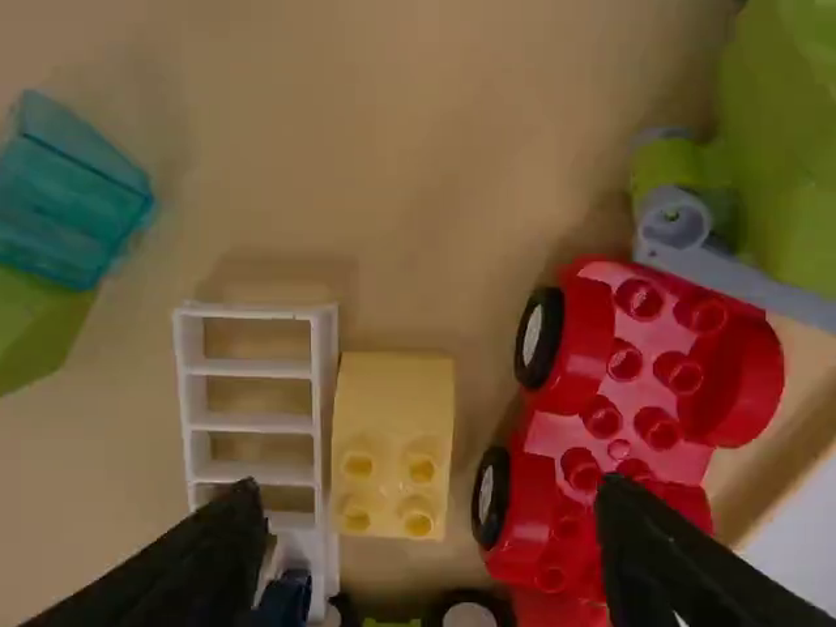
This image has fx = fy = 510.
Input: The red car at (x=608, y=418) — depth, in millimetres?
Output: About 133mm
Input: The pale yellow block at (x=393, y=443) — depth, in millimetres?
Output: About 135mm
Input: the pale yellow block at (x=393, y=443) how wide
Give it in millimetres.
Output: About 32mm
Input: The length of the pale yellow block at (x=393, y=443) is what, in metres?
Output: About 0.051m
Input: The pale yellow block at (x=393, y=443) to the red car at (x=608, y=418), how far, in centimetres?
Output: About 5.7cm
